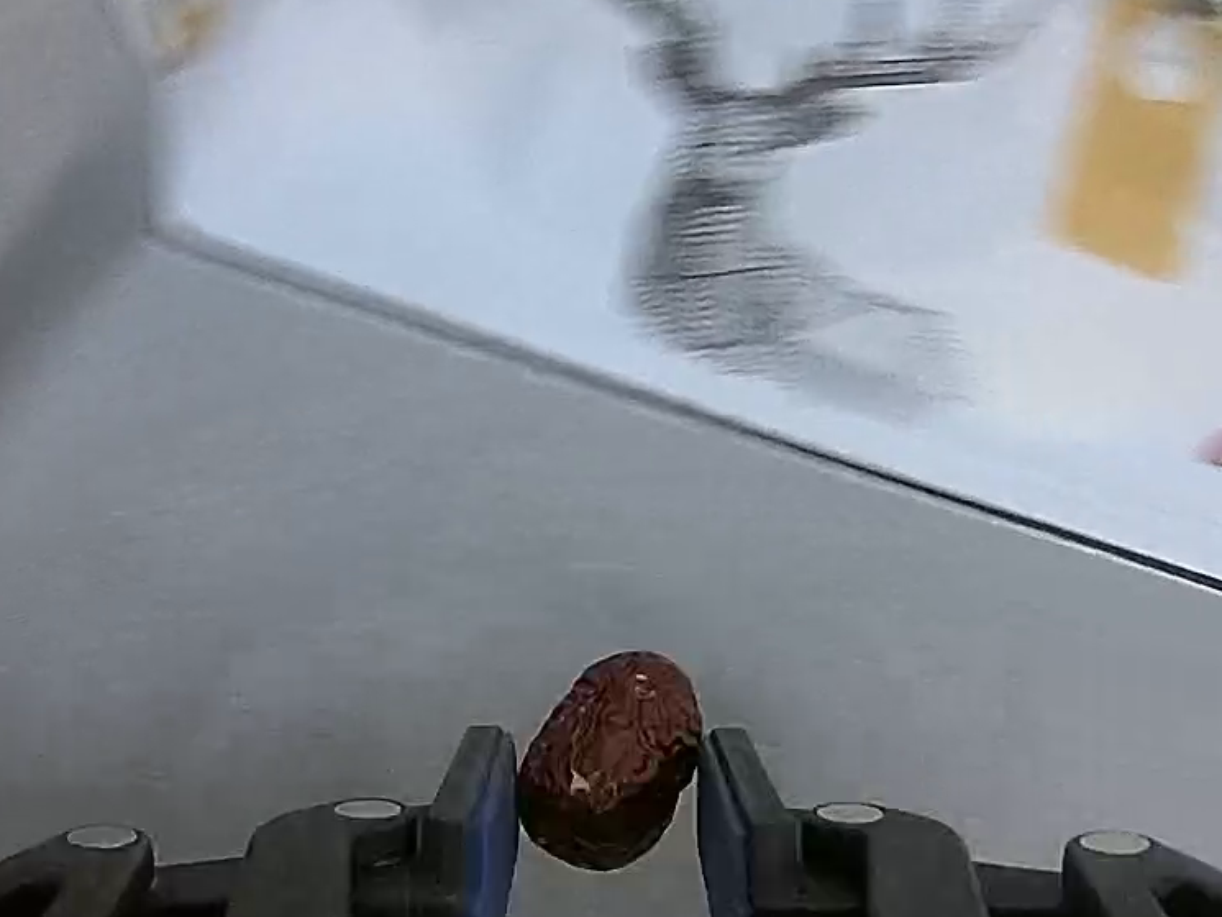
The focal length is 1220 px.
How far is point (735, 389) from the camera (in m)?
0.397
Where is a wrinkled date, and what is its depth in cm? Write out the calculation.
Position in the image: (611, 761)
Edges: (546, 853), (683, 673)
Size in pixels = sqrt((683 - 546)^2 + (853 - 673)^2) = 226 px
True size ≈ 2.9 cm
Distance from the camera = focal length * true size / size in pixels = 1220 * 2.9 / 226 = 15.7 cm
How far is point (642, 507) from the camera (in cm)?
35.6
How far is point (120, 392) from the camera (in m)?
0.320
